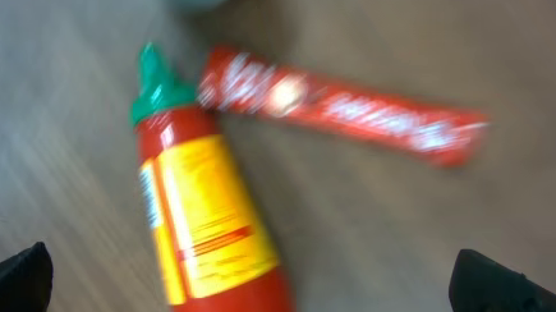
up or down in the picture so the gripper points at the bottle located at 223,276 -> down
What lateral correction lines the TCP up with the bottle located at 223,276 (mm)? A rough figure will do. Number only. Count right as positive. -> -13
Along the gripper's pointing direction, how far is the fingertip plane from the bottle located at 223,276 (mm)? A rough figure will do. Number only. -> 64
